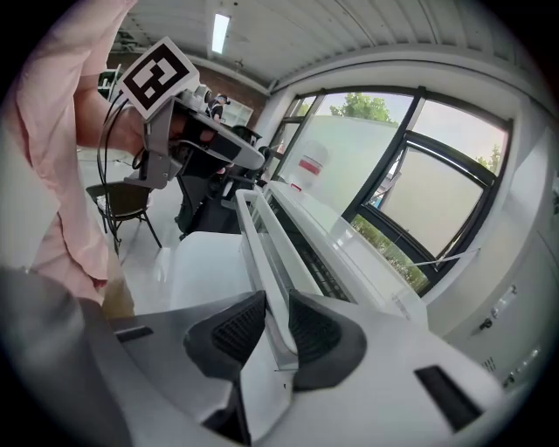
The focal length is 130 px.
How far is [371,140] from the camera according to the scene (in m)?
1.075

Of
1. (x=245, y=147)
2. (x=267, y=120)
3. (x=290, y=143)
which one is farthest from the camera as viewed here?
(x=267, y=120)

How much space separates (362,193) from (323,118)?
58.12 inches

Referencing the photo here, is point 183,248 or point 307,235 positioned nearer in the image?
point 307,235

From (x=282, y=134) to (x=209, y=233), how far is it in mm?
3030

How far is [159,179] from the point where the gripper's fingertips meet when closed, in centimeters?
17.6

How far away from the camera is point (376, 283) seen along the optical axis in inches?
5.44

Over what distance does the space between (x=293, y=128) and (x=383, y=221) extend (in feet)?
7.965

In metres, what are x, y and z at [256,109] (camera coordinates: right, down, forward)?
(-0.597, -3.163, 2.884)

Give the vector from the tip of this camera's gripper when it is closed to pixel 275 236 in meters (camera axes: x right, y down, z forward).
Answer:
(0.003, -0.039, 0.074)

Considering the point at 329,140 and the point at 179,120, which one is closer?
the point at 179,120

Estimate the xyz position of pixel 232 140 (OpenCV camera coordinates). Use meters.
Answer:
(-0.051, -0.095, 0.128)

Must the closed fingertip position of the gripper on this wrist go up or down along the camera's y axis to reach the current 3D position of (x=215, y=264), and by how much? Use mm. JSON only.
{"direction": "down", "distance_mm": 62}

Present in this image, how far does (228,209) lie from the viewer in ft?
2.127

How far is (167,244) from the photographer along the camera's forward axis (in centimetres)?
100.1

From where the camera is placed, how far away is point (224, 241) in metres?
0.463

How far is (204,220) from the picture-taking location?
3.050 ft

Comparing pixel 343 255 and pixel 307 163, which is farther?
pixel 307 163

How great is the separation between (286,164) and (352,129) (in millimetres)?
1277

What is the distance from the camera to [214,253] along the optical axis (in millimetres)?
397

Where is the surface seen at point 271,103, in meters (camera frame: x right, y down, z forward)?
(-0.181, -3.102, 2.638)

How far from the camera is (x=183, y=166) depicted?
0.157 metres

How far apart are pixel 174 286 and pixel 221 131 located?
13.38 inches

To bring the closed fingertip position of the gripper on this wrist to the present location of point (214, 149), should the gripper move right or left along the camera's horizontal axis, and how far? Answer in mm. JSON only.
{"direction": "left", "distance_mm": 64}

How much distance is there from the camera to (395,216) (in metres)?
0.965

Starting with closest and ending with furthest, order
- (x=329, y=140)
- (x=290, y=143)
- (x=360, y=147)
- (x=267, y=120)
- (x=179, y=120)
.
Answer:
1. (x=179, y=120)
2. (x=360, y=147)
3. (x=329, y=140)
4. (x=290, y=143)
5. (x=267, y=120)

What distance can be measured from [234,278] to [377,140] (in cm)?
166.7
